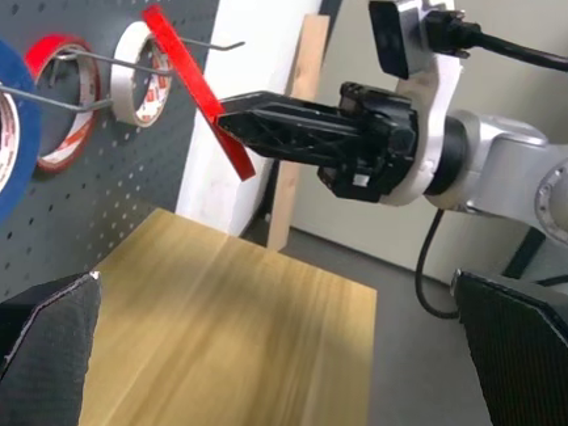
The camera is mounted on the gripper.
**Question:** The spot at pixel (x=172, y=119) — depth? Report lengths in inches. Leave out the unit.
**Answer:** 21.7

**Question:** The spot at pixel (x=64, y=236) — depth? Report lengths in inches. Leave out the unit.
**Answer:** 15.5

**Question:** The spot at pixel (x=294, y=401) — depth? Report lengths in inches. Leave out the unit.
**Answer:** 16.7

